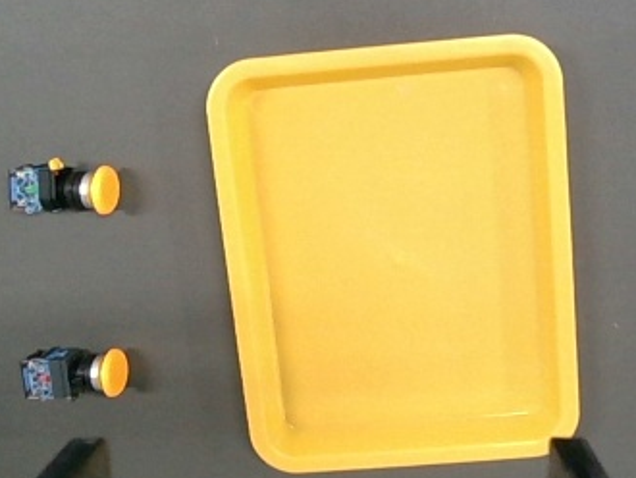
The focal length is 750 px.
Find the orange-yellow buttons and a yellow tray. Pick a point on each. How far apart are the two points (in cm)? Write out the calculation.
Orange-yellow buttons: at (70, 191), depth ≈ 58.0 cm
Yellow tray: at (396, 249), depth ≈ 60.2 cm
Offset across the image ≈ 25.9 cm
Depth offset = 60.2 − 58.0 = 2.2 cm
Distance = √(offset across the image² + depth offset²) = √(25.9² + 2.2²) = 26.0 cm
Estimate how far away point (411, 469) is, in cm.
63.7
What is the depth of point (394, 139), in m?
0.59
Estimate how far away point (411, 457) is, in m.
0.60
